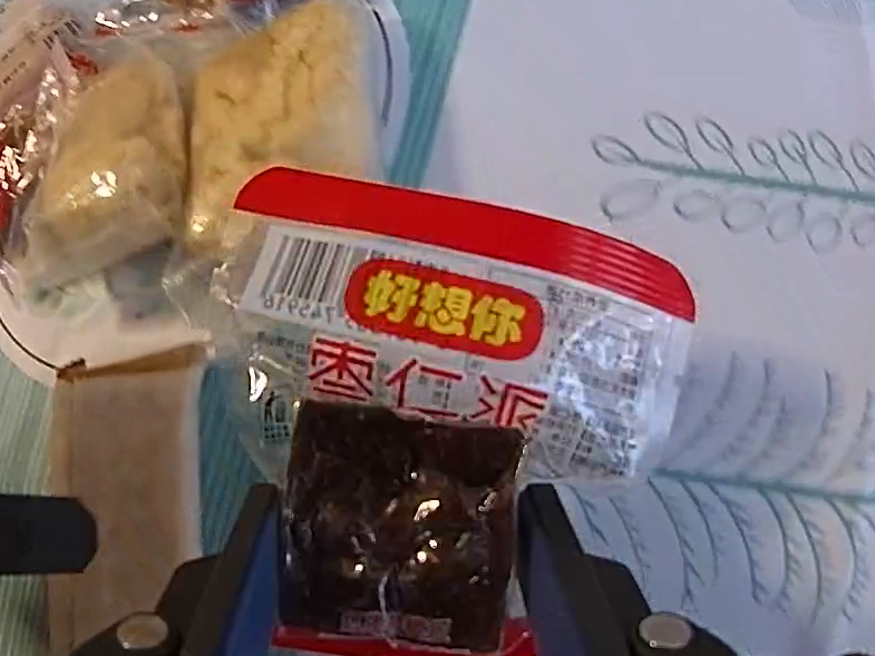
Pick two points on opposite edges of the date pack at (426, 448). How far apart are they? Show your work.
True size ≈ 7.6 cm
Edges: (391, 650), (471, 199)
Apparent size = sqrt((471 - 391)^2 + (650 - 199)^2) = 458 px
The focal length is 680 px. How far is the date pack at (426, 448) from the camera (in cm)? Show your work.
Distance = focal length * true size / apparent size = 680 * 7.6 / 458 = 11.3 cm
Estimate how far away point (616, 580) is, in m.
0.084
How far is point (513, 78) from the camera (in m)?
0.205
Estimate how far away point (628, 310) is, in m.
0.111
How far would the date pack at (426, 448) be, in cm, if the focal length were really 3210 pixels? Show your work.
Distance = focal length * true size / apparent size = 3210 * 7.6 / 458 = 53.3 cm
